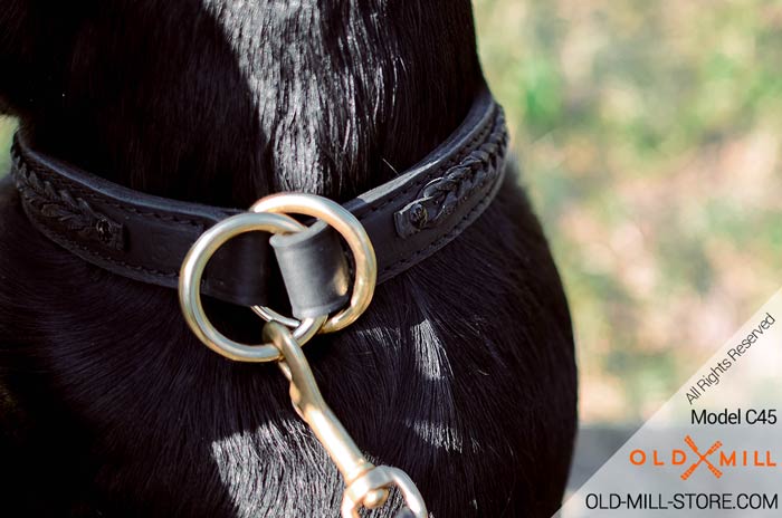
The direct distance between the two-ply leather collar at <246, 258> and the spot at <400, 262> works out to 55 mm.
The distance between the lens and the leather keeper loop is 507 mm.
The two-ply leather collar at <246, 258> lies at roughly 512 mm from the camera.
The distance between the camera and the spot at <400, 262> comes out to 532 mm.
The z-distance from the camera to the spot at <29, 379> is 535 mm.
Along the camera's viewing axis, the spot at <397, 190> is 524 mm out.
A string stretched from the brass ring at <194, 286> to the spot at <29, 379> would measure 82 mm.
